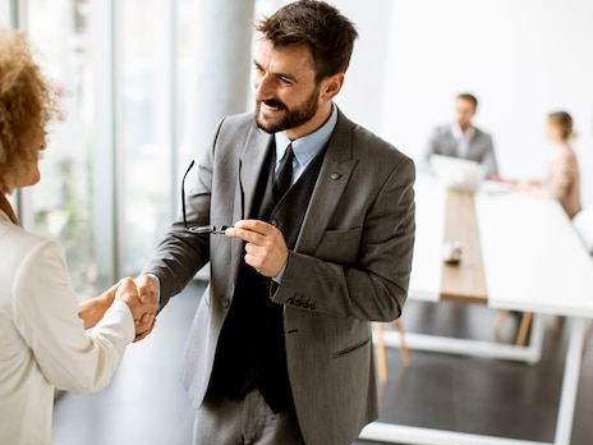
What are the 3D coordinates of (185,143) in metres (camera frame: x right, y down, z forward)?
(-0.83, -0.59, 5.90)

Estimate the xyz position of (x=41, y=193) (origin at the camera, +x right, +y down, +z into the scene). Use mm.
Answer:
(-1391, -157, 4319)

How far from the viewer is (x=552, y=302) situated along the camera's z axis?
3.57m

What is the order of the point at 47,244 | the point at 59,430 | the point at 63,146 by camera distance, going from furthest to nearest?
1. the point at 63,146
2. the point at 59,430
3. the point at 47,244

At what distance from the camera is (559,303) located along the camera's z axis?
140 inches

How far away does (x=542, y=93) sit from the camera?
753cm

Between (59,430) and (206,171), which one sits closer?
(206,171)

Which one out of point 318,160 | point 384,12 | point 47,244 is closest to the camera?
point 47,244

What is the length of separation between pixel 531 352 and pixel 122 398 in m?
2.51

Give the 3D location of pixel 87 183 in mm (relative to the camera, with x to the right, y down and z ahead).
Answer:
(-1303, -244, 4933)

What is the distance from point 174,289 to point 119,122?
9.93 feet

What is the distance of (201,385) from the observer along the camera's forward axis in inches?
84.0

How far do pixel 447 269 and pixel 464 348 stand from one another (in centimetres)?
122

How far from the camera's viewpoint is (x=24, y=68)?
147 centimetres

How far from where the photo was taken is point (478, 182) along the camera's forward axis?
19.3ft

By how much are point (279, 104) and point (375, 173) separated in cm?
30

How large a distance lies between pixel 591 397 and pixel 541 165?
353cm

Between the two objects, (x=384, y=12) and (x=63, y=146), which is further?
(x=384, y=12)

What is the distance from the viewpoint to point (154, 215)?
6.19 metres

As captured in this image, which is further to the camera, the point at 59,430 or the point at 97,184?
the point at 97,184

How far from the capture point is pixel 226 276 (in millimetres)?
2049

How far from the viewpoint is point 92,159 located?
4.93 metres

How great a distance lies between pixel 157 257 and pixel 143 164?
152 inches
